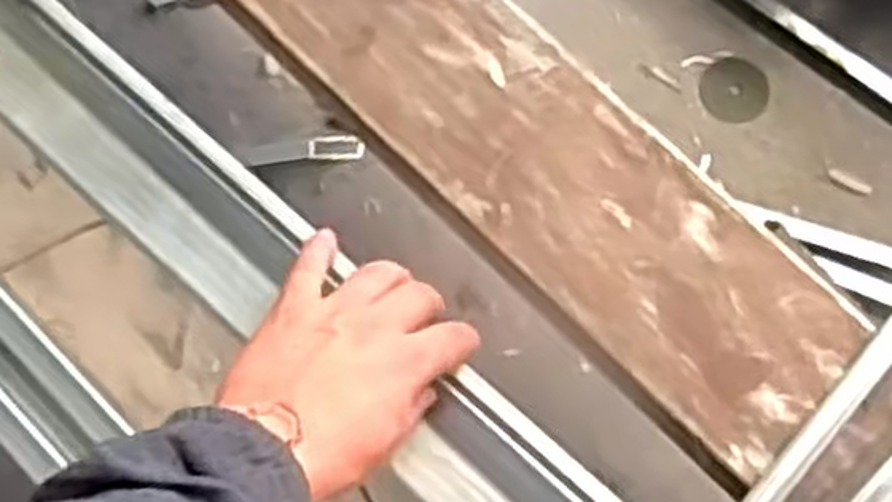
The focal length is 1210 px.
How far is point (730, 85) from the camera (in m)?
1.66
